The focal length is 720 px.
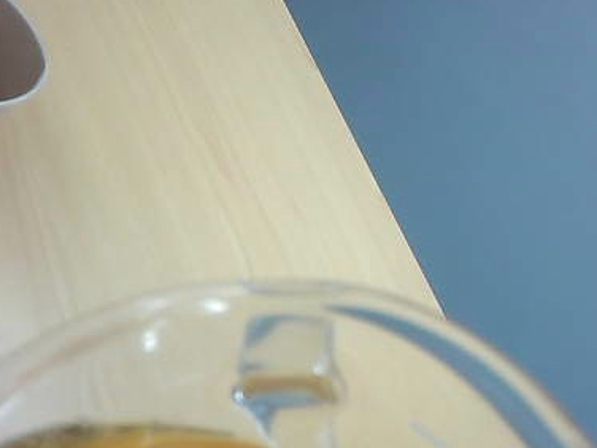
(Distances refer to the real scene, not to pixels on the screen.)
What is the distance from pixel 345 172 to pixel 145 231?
0.802 feet

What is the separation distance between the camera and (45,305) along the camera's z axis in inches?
14.70

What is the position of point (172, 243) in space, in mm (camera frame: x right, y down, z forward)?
(-77, 12, 454)

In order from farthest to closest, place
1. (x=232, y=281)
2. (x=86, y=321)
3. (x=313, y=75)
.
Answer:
1. (x=313, y=75)
2. (x=232, y=281)
3. (x=86, y=321)

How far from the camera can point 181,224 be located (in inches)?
18.42

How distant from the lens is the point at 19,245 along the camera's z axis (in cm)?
38.2

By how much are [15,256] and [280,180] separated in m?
0.235

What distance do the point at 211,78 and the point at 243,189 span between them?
10.4 centimetres

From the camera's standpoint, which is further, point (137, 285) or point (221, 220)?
point (221, 220)

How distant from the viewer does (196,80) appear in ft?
1.840

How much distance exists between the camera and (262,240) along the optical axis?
1.687 ft

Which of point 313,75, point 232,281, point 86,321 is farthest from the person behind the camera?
point 313,75

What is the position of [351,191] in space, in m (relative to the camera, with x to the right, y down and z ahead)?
(0.047, -0.029, 0.631)

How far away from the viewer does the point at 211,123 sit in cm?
54.6

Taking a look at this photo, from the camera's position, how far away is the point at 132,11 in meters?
0.550

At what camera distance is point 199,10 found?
615 millimetres

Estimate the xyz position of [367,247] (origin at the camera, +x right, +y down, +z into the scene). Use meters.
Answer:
(0.058, 0.019, 0.604)

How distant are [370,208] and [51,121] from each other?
29.2 cm

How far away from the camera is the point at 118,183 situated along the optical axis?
450 millimetres

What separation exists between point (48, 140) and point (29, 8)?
0.103 metres

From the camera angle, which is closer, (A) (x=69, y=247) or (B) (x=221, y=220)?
(A) (x=69, y=247)

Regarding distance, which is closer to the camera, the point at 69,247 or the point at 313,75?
the point at 69,247

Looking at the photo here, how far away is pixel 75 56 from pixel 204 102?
0.330 feet
